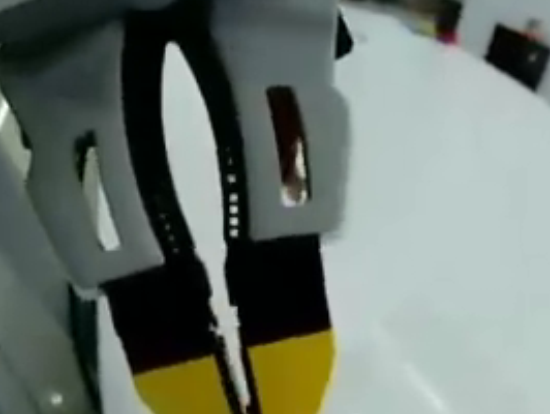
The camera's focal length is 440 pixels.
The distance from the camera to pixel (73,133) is 9.3 cm.
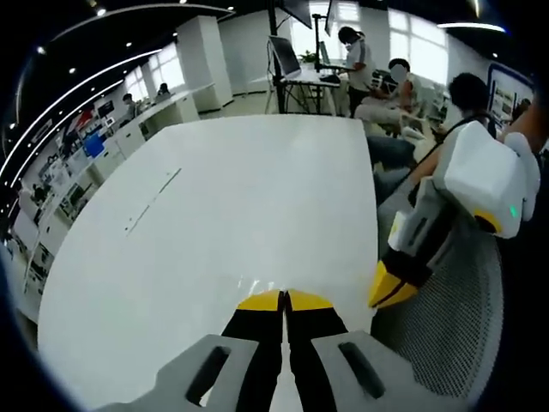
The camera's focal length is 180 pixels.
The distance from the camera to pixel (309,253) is 29.5 cm.
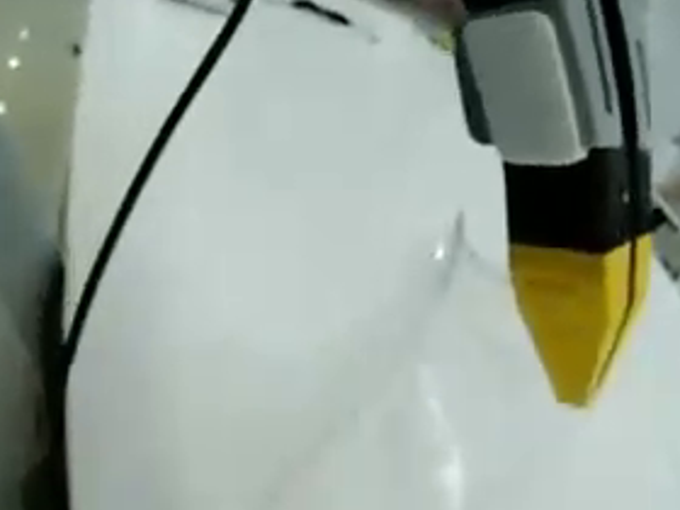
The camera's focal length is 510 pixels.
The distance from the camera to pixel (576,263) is 10.6 cm.
